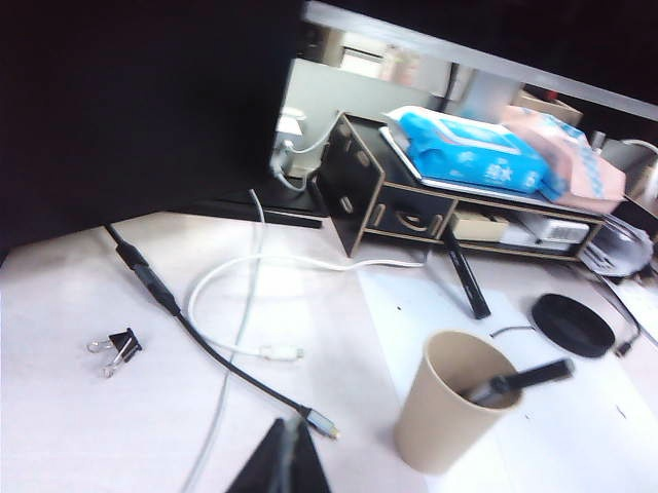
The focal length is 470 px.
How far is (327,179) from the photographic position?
0.665m

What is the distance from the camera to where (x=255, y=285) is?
18.89 inches

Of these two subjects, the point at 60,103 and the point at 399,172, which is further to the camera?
the point at 399,172

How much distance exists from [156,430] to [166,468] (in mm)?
29

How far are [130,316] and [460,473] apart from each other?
0.975ft

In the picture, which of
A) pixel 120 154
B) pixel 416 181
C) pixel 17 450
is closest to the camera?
pixel 17 450

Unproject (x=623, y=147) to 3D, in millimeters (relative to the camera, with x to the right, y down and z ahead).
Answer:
(562, -197, 922)

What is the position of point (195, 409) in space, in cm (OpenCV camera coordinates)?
(-10.4, 11.8, 34.3)

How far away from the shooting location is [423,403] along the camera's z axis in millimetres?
331

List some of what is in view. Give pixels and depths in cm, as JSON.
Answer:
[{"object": "cup", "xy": [454, 403], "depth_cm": 30.8}]

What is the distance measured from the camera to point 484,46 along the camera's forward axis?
53.2 cm

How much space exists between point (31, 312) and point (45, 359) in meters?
0.052

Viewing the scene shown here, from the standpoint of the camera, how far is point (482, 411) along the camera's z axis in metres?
0.301

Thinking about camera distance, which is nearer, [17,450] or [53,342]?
[17,450]

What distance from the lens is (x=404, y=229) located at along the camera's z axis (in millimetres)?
569

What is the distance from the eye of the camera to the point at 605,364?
55.8cm

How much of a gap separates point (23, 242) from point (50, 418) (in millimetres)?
145

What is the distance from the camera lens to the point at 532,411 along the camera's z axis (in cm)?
45.2
